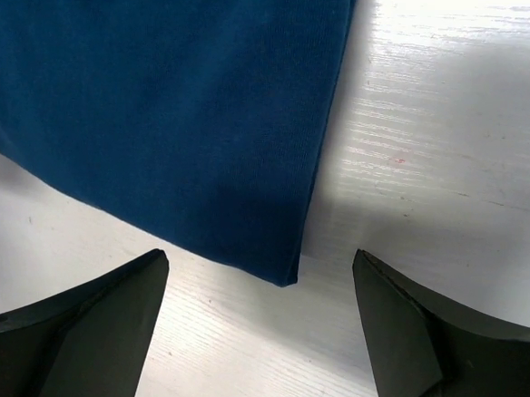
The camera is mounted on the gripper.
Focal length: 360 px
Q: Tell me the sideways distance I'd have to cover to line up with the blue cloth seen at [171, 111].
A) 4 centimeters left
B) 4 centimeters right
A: A
